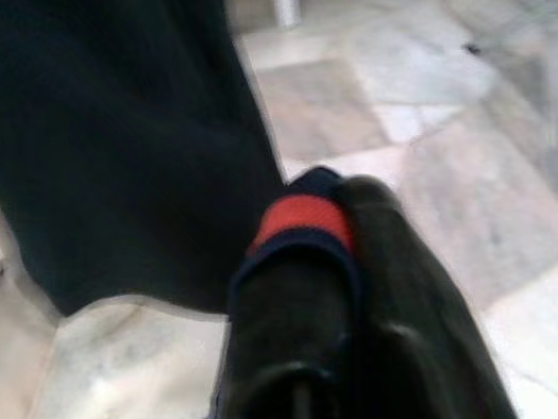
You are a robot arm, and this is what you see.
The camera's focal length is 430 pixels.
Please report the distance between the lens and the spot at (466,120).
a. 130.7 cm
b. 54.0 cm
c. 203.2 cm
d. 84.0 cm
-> d
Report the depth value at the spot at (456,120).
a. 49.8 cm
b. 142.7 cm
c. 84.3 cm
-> c
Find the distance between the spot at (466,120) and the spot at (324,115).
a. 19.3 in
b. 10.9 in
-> b
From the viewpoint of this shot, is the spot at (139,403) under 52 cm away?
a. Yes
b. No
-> b
